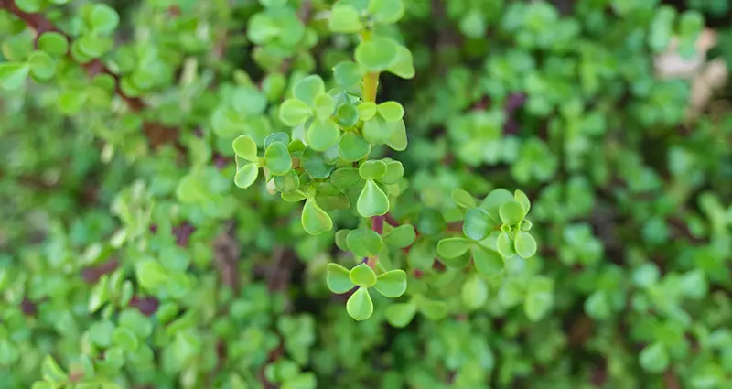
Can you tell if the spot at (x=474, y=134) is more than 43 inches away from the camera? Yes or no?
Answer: no
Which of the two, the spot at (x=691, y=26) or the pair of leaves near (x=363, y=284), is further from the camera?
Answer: My answer is the spot at (x=691, y=26).
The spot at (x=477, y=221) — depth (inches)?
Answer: It's roughly 14.6 inches from the lens.
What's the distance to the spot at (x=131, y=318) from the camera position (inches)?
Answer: About 16.4 inches.
